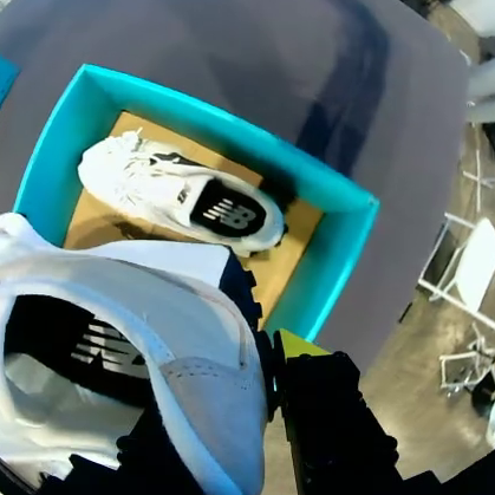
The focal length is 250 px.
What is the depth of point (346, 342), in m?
0.391
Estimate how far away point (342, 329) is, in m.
0.388
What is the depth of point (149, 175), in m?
0.246
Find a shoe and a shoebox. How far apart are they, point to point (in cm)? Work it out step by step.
Shoe: pixel (143, 176), depth ≈ 24.6 cm
Shoebox: pixel (303, 273), depth ≈ 32.9 cm
Gap in the image plane ≈ 21.7 cm
Depth gap = 32.9 − 24.6 = 8.3 cm
Total distance = √(gap in the image plane² + depth gap²) = √(21.7² + 8.3²) = 23.2 cm
